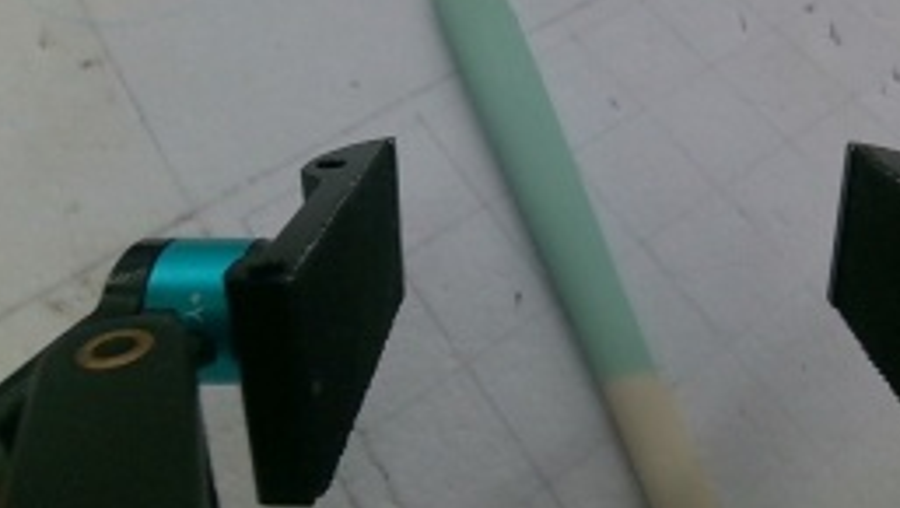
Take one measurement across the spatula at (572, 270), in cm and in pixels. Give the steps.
Physical size ≈ 1.3 cm
Edge pixels: (547, 281), (612, 254)
Size in the image = √((612 - 547)² + (281 - 254)²) = 70 px
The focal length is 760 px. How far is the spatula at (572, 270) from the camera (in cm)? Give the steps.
Depth = focal length · physical size / size in the image = 760 · 1.3 / 70 = 14.1 cm
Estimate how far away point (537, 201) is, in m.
0.144
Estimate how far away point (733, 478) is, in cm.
12.1
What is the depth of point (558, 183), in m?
0.146
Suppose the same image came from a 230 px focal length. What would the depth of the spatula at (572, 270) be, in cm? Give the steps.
Depth = focal length · physical size / size in the image = 230 · 1.3 / 70 = 4.3 cm
